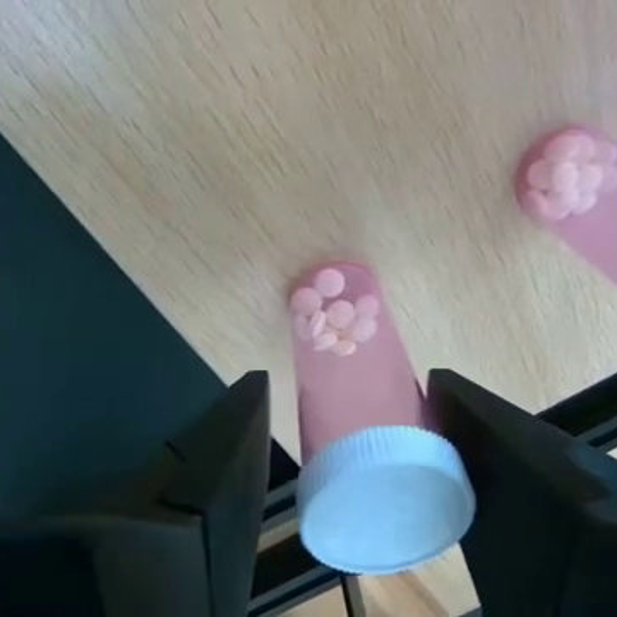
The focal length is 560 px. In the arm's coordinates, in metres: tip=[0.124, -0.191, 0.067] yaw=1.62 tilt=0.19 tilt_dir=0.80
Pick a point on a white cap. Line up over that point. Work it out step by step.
White cap: at (362, 436)
Going straight down, the gripper lands at: (364, 402)
Gap right in the picture ≈ -0.006 m
Gap up in the picture ≈ 0.015 m (measured in the arm's xy plane; from this camera angle, the point appears below the landing spot)
Picture right, in the arm's axes = (cos(yaw), sin(yaw)) = (cos(1.62), sin(1.62)) = (-0.049, 0.999)
Picture up, in the arm's axes = (-sin(yaw), cos(yaw)) = (-0.999, -0.049)
Move = gap right × picture right + gap up × picture up = -0.006 × (-0.049, 0.999) + 0.015 × (-0.999, -0.049) = (-0.015, -0.007) m
Goal = tip + move = (0.124, -0.191) + (-0.015, -0.007) = (0.109, -0.198) m
Length of the move = √((-0.015)² + (-0.007)²) = 0.017 m
Lined up already (within 0.02 m)? 0.017 < 0.02, so yes
